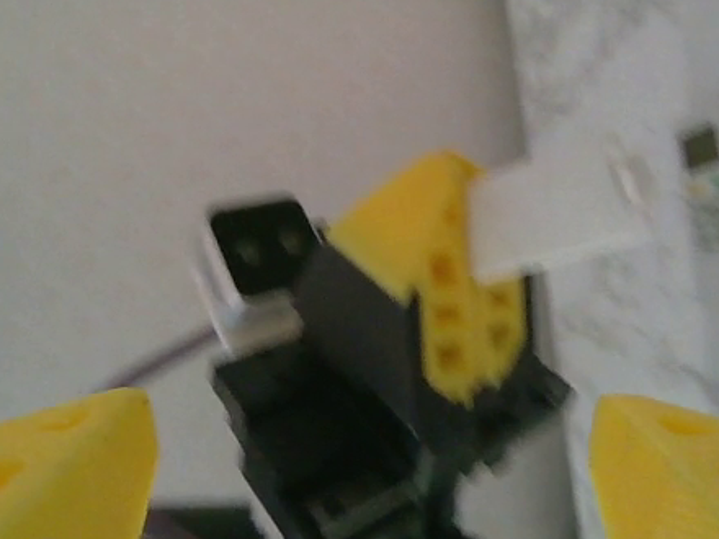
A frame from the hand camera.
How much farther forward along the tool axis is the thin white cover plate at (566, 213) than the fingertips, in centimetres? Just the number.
5.8
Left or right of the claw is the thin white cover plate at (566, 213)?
right
